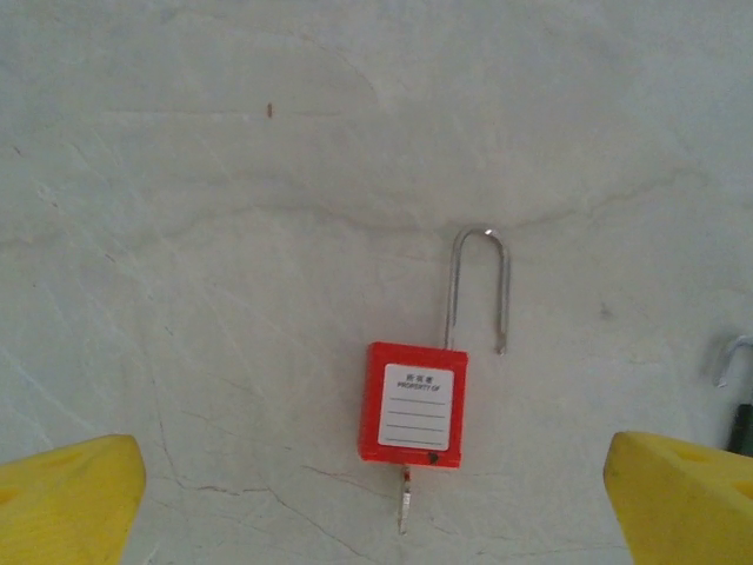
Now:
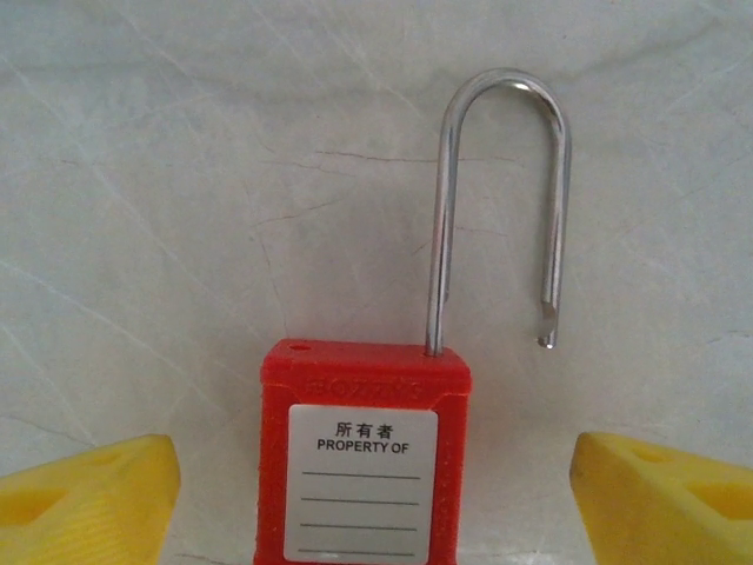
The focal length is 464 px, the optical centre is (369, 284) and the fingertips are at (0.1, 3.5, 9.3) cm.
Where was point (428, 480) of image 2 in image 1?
[449, 405]
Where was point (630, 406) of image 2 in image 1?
[544, 390]
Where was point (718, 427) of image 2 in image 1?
[589, 404]
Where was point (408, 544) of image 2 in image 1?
[439, 438]
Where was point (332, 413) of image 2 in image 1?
[404, 369]
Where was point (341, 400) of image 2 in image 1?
[409, 363]
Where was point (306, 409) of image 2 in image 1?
[393, 366]
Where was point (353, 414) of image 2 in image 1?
[414, 370]
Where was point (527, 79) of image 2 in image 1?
[490, 228]
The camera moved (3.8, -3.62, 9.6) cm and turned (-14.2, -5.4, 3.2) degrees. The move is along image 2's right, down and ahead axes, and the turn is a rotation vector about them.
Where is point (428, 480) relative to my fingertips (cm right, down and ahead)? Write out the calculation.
In image 1: (449, 405)
Lens distortion: small
Corrected for the turn = (449, 405) rotated by (14.2, 5.4, -3.2) degrees = (495, 283)
Disparity in y = 283 - 480 = -197 px
Pixels from centre = 283 - 284 = -1 px
Depth = (focal length · move down - pixels from centre · move ahead) / disparity = (464 · (-3.62) - (-1) · 9.6) / (-197) = (-1679.68 - (-9.6)) / (-197) = -1670.08 / (-197) = 8.5 cm
Right of the camera = (x - centre x) · depth / focal length = (428 - 369) · 8.5 / 464 = 1.1 cm
Down from the camera = (y - centre y) · depth / focal length = (480 - 284) · 8.5 / 464 = 3.6 cm
From the fingertips = (right, down, depth) - fingertips = (1.1, 3.6, 8.5) - (0.1, 3.5, 9.3) = (1.0, 0.1, -0.8) cm
Is that point where the fingertips would close? yes
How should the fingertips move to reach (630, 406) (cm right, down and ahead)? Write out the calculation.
In image 1: (544, 390)
Lens distortion: small
Corrected for the turn = (544, 390) rotated by (14.2, 5.4, -3.2) degrees = (594, 264)
Disparity in y = 264 - 406 = -142 px
Pixels from centre = 264 - 284 = -20 px
Depth = (focal length · move down - pixels from centre · move ahead) / disparity = (464 · (-3.62) - (-20) · 9.6) / (-142) = (-1679.68 - (-192)) / (-142) = -1487.68 / (-142) = 10.5 cm
Right of the camera = (x - centre x) · depth / focal length = (630 - 369) · 10.5 / 464 = 5.9 cm
Down from the camera = (y - centre y) · depth / focal length = (406 - 284) · 10.5 / 464 = 2.8 cm
From the fingertips = (right, down, depth) - fingertips = (5.9, 2.8, 10.5) - (0.1, 3.5, 9.3) = (5.8, -0.7, 1.2) cm
Is that point where the fingertips would close? no
